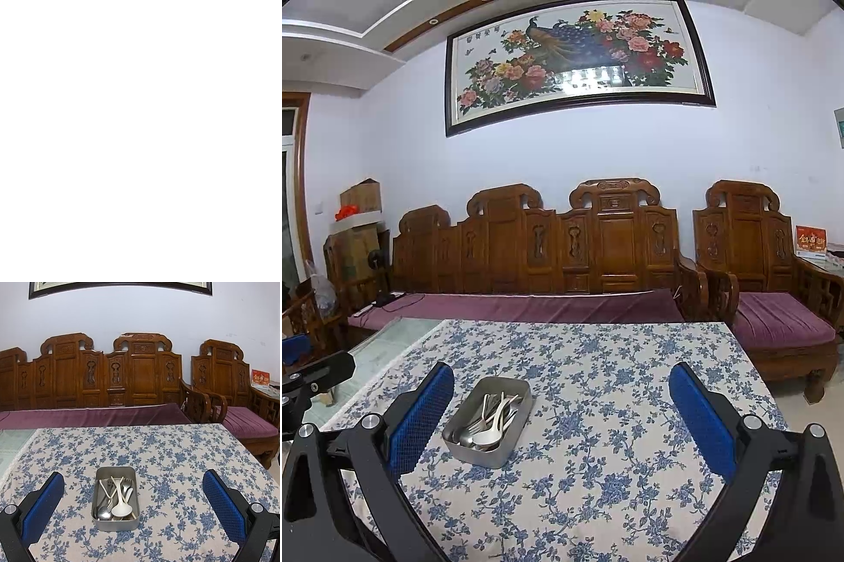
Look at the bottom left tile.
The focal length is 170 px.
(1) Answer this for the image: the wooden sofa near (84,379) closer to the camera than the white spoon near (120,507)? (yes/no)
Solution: no
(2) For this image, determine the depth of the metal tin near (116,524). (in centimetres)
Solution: Estimated at 36.5cm.
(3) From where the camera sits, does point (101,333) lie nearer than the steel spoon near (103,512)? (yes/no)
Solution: no
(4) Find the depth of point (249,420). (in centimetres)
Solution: 123.5cm, roughly.
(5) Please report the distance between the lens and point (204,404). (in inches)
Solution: Depth: 40.4in.
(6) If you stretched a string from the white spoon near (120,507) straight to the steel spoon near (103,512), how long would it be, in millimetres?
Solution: Looks like 54mm.
